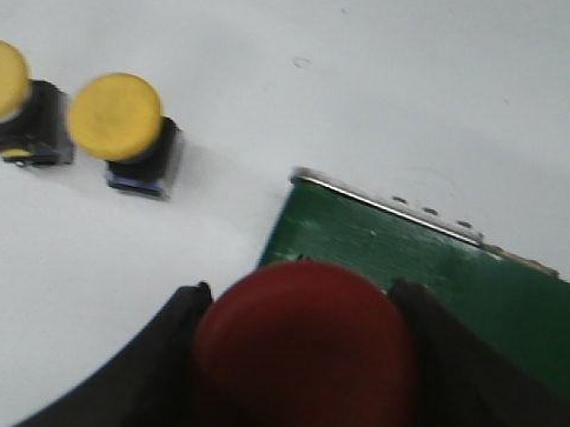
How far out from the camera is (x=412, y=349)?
0.097m

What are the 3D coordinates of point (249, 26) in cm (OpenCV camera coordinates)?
(-2.0, -10.6, 32.4)

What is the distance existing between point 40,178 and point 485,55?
0.822 feet

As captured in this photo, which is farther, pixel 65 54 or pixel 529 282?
pixel 65 54

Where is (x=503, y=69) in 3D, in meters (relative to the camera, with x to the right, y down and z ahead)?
(0.122, -0.080, 0.319)

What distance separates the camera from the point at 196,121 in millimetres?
311

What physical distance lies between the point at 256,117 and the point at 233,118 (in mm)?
12

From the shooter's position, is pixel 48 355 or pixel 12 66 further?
pixel 48 355

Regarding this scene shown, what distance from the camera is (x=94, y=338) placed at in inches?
11.30

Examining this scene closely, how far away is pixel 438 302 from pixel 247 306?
0.039 meters

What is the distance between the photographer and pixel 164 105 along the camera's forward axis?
0.313 meters

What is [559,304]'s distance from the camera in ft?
0.734

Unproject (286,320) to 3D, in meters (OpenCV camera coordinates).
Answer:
(0.000, 0.017, 0.093)

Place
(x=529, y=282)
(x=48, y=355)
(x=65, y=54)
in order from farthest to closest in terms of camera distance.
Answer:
(x=65, y=54) > (x=48, y=355) > (x=529, y=282)

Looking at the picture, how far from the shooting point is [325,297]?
9.3 cm

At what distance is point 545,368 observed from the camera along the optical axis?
21.9cm

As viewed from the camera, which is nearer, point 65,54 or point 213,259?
point 213,259

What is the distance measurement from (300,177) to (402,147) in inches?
3.69

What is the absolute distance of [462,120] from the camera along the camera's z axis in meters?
0.312

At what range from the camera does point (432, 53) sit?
321mm

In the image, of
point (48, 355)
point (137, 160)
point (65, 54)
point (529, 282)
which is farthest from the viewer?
point (65, 54)

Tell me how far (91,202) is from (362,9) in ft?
0.603

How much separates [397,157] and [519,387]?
233 mm
